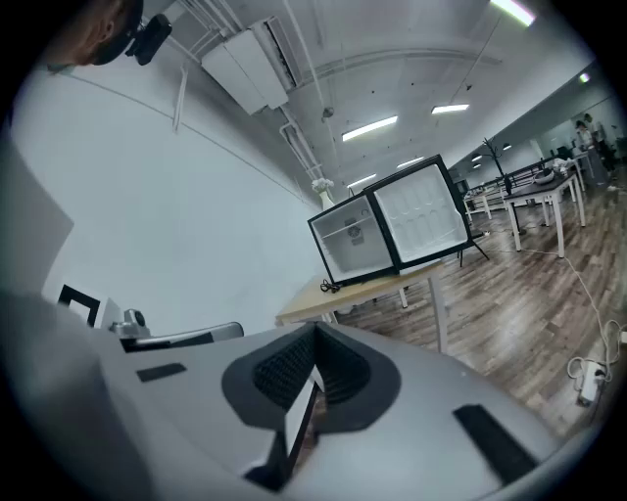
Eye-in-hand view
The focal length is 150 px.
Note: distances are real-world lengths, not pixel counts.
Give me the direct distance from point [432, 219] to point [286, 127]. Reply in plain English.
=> It's about 257 centimetres.
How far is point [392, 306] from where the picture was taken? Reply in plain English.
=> Around 178 centimetres.
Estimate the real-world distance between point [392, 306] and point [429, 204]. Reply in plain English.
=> 160 centimetres
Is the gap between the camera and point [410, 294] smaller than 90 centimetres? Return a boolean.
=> false
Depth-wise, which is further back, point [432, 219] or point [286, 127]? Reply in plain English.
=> Probably point [286, 127].
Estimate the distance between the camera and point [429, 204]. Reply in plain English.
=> Somewhere near 59 centimetres.
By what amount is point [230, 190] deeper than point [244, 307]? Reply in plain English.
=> Point [230, 190] is 27 centimetres farther back.
